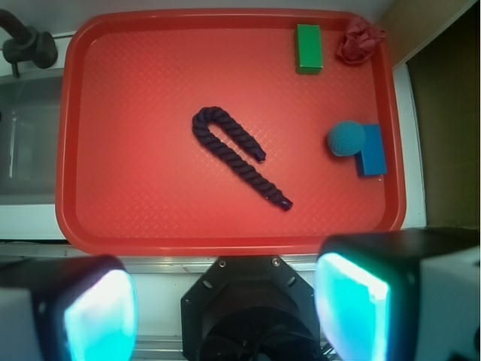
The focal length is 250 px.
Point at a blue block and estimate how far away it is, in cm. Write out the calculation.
Position in the image: (372, 150)
Endpoints: (365, 124), (373, 175)
Span in the image = sqrt((373 - 365)^2 + (175 - 124)^2) = 52 px
Actual span: about 6.2 cm
Depth = focal length * actual span / span in the image = 250 * 6.2 / 52 = 29.8 cm
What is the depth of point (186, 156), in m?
0.298
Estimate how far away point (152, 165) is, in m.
0.296
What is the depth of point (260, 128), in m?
0.303
